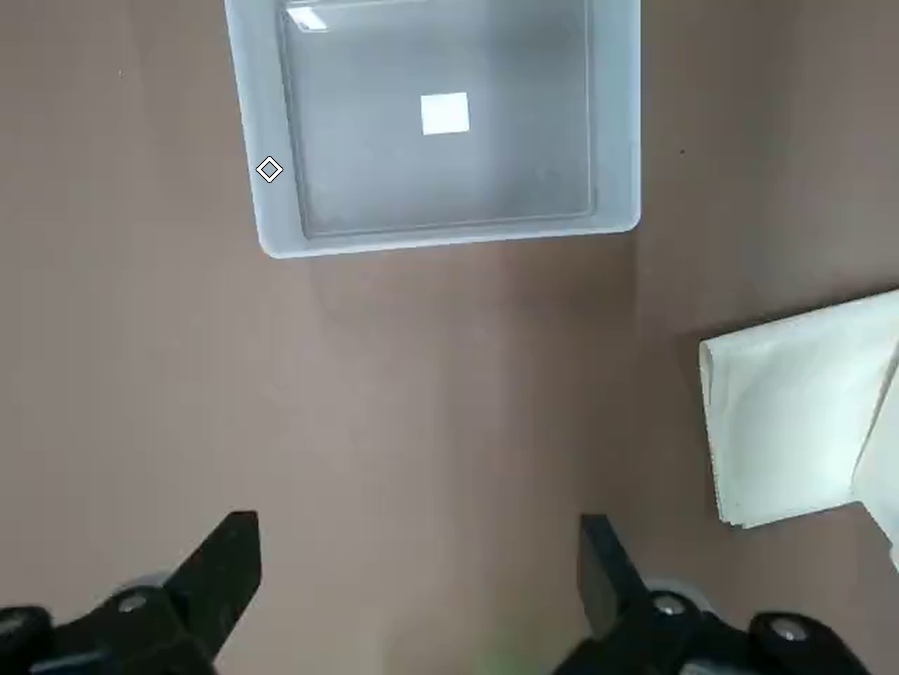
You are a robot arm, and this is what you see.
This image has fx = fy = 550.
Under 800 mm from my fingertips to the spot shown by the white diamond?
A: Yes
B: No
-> A
